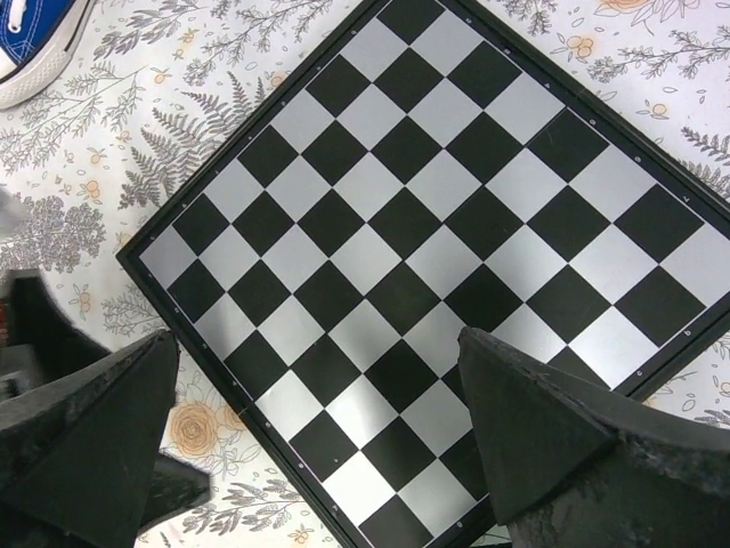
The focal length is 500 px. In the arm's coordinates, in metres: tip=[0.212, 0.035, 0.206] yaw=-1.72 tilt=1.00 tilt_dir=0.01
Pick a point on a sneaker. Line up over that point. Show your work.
Sneaker: pixel (14, 46)
Going straight down, the gripper lands at: (389, 335)
Error right in the image ≈ -0.304 m
Error up in the image ≈ 0.241 m
Image right, in the arm's axes = (cos(yaw), sin(yaw)) = (cos(-1.72), sin(-1.72)) = (-0.149, -0.989)
Image up, in the arm's axes = (-sin(yaw), cos(yaw)) = (0.989, -0.149)
Move = error right × image right + error up × image up = -0.304 × (-0.149, -0.989) + 0.241 × (0.989, -0.149) = (0.284, 0.265) m
Target = tip + move = (0.212, 0.035) + (0.284, 0.265) = (0.496, 0.300) m
Length of the move = √(0.284² + 0.265²) = 0.388 m
Lined up before the move (within 0.02 m)? 0.388 ≥ 0.02, so no
